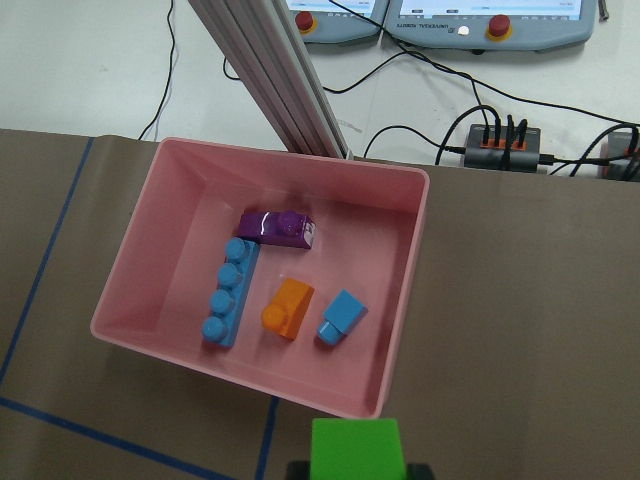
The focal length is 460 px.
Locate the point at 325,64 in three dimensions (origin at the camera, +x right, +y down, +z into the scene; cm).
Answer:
(0.7, -29.6, 78.6)

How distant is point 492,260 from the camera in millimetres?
510

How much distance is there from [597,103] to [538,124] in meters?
0.08

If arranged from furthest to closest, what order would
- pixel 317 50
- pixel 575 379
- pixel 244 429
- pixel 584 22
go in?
pixel 317 50, pixel 584 22, pixel 244 429, pixel 575 379

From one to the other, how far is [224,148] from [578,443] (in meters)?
0.47

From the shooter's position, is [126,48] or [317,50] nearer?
[317,50]

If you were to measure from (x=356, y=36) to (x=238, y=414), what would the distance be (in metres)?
0.60

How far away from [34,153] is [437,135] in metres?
0.65

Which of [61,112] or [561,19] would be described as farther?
[61,112]

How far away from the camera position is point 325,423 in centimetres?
16.8

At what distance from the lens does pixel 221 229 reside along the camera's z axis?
612 mm

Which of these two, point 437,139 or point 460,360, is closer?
point 460,360

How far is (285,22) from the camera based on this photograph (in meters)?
0.36

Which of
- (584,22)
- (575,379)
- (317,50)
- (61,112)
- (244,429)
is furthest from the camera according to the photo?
(61,112)

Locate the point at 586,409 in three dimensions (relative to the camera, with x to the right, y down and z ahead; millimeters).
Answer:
(255, 165, 444)

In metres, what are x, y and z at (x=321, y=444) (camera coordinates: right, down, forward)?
(0.000, 0.072, 0.162)

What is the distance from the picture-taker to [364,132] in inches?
28.58

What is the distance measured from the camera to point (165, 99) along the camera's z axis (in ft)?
2.82

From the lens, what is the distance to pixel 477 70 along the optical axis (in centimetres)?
70.5

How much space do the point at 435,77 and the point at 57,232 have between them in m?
0.62

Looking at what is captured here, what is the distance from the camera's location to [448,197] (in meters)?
0.55

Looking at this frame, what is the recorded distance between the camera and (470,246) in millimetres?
521

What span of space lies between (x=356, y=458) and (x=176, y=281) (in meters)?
0.49
